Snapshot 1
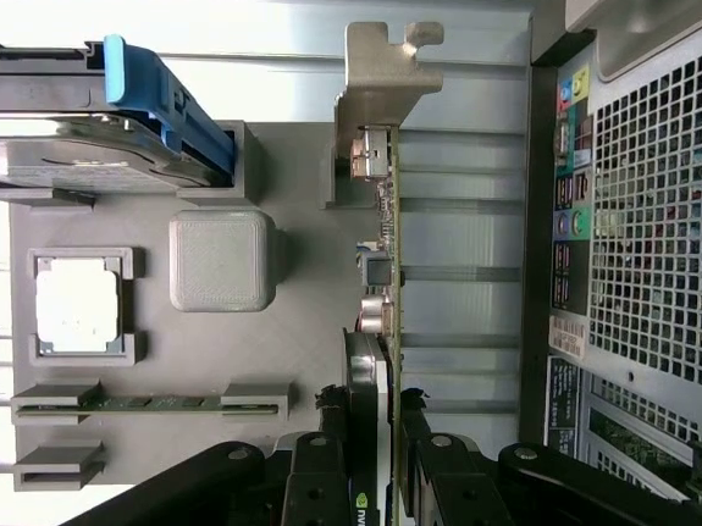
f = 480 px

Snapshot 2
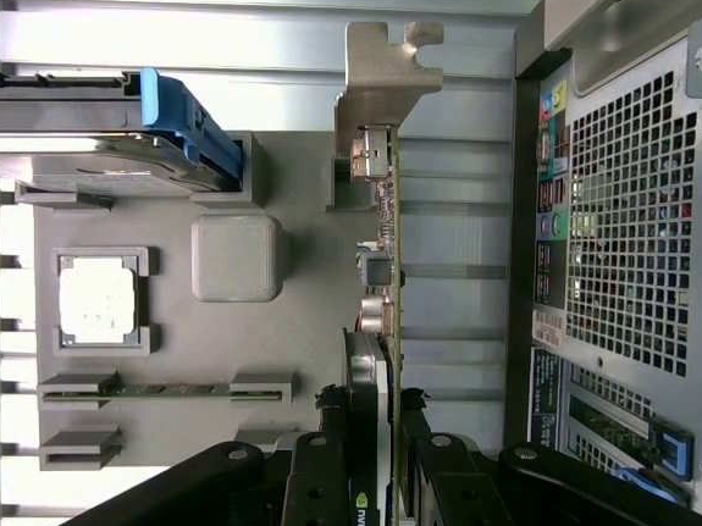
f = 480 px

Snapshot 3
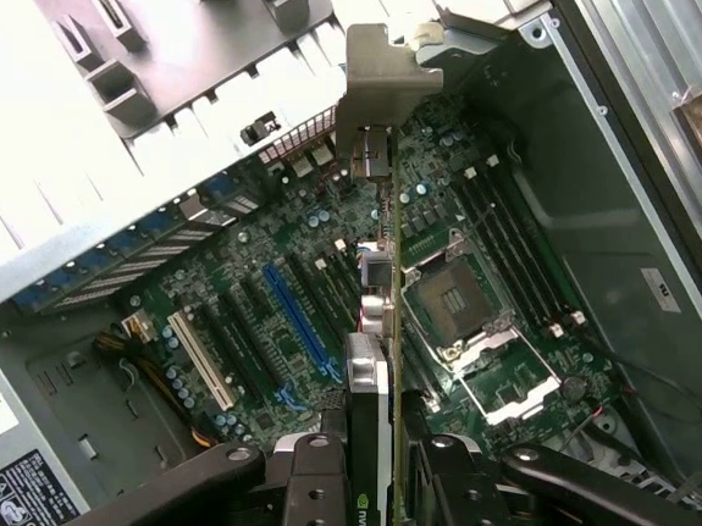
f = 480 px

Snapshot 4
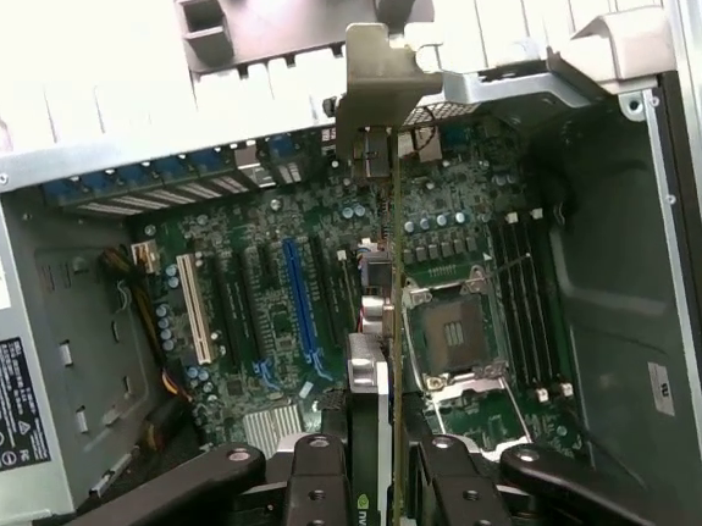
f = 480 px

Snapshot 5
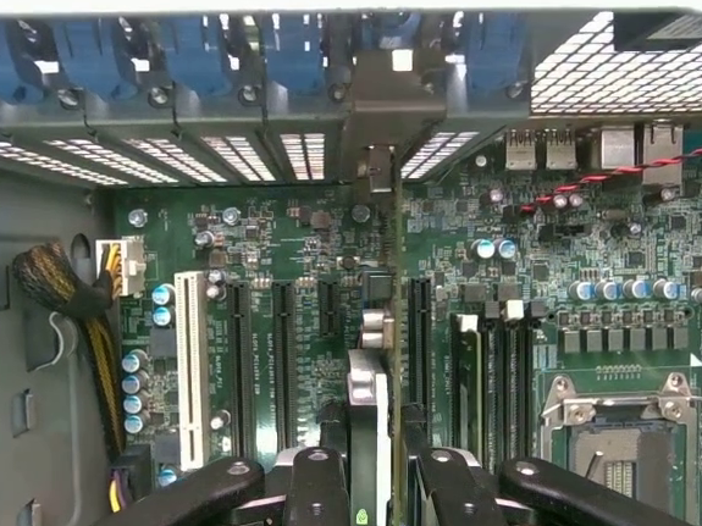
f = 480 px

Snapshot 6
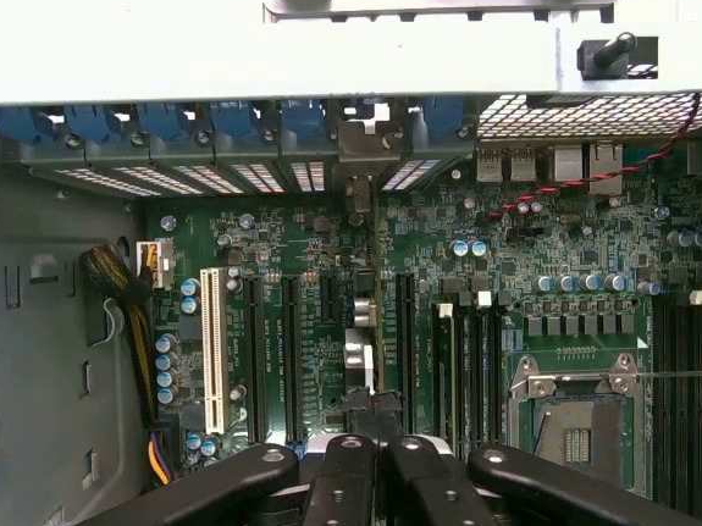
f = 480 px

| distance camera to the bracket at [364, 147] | 150 mm. |
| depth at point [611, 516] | 82 mm. |
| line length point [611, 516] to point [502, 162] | 197 mm. |
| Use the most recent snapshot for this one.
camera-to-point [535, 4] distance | 278 mm. |
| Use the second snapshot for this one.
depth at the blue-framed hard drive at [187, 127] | 153 mm. |
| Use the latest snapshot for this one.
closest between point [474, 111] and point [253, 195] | Point [474, 111]. |
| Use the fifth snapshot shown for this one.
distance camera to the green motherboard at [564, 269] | 225 mm. |
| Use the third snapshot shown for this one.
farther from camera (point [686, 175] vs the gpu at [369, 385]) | Point [686, 175]. |
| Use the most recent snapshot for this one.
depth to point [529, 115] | 190 mm. |
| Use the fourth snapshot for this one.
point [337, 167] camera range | 381 mm. |
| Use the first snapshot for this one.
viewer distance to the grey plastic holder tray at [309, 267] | 275 mm. |
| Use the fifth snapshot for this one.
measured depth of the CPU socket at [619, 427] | 225 mm. |
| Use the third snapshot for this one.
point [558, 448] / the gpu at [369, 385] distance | 338 mm. |
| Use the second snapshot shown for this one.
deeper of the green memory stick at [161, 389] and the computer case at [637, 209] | The green memory stick. |
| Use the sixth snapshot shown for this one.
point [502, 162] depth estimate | 251 mm. |
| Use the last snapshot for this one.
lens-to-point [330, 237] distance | 260 mm. |
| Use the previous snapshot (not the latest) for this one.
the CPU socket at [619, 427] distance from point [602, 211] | 102 mm. |
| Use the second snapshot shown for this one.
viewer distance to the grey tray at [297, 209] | 296 mm. |
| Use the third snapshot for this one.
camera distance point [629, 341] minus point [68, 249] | 130 mm. |
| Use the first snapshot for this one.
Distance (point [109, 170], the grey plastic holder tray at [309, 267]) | 123 mm. |
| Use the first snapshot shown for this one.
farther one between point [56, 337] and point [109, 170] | Point [56, 337]. |
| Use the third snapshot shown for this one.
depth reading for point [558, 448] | 402 mm. |
